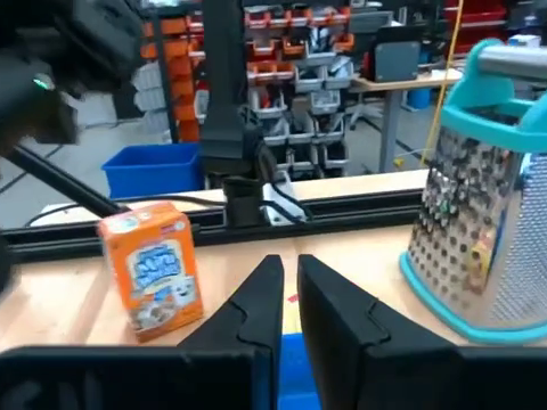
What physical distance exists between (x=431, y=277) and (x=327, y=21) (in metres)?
1.84

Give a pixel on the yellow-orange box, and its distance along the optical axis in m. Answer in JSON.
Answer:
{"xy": [153, 279], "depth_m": 0.335}

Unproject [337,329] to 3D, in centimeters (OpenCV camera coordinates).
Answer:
(1.2, 2.3, 6.8)

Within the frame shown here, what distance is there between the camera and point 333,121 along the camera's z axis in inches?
83.28

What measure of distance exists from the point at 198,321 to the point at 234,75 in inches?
11.28

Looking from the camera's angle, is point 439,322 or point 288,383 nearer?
point 288,383

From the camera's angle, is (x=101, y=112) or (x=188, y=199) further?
(x=101, y=112)

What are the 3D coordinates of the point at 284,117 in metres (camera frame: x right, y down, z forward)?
(0.057, -0.489, 2.069)

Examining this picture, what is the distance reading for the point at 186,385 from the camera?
0.03 m

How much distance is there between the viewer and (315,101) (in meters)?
2.04

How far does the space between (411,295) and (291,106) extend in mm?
1800

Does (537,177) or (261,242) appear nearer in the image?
(537,177)

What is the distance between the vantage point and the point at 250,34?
1932mm

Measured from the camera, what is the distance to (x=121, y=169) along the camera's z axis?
2.02 m

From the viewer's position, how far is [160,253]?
0.33m

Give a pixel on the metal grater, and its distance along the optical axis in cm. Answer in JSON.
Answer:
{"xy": [506, 195], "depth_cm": 30.1}

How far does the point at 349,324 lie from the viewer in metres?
0.07

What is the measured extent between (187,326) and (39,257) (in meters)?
0.26

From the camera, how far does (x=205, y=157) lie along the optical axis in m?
0.47
